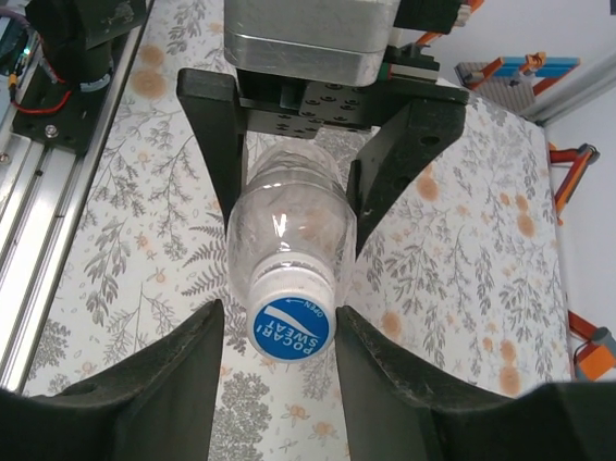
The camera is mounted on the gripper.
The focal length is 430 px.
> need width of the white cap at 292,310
2.8 cm.
